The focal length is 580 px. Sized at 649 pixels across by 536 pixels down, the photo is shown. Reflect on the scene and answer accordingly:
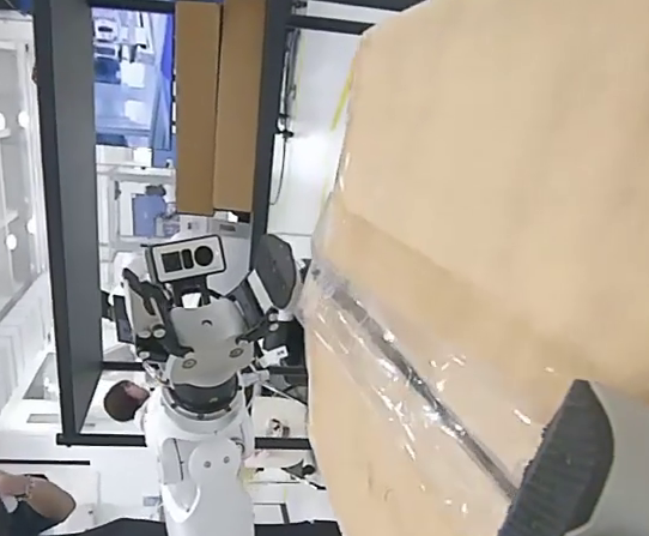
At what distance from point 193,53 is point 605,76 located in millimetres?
840

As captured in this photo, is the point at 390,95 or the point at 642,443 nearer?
the point at 642,443

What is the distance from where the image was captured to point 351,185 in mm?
311

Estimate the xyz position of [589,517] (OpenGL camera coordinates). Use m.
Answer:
(0.034, -0.032, -0.072)

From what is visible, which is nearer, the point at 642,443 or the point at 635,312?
the point at 642,443

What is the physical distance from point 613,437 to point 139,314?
1.174ft

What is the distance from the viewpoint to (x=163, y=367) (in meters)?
0.425

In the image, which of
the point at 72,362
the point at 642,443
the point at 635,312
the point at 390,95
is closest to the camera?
the point at 642,443

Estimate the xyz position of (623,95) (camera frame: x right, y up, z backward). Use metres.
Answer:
(0.060, 0.034, -0.125)

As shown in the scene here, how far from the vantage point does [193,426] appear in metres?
0.480

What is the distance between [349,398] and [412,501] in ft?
0.288

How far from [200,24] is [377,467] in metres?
0.794

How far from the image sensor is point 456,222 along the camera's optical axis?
0.194 metres

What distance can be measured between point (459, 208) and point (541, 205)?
0.146ft

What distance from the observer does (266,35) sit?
881mm

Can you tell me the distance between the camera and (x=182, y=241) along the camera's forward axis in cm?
49.3

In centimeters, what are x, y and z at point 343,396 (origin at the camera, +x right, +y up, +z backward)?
(0.9, -7.0, -29.7)

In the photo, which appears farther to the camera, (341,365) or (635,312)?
(341,365)

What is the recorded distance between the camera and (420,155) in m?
0.227

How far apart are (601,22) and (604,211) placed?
0.133ft

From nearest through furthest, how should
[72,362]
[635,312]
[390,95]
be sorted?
[635,312]
[390,95]
[72,362]

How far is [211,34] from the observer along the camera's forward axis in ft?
2.889

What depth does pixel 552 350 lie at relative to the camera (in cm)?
13.9
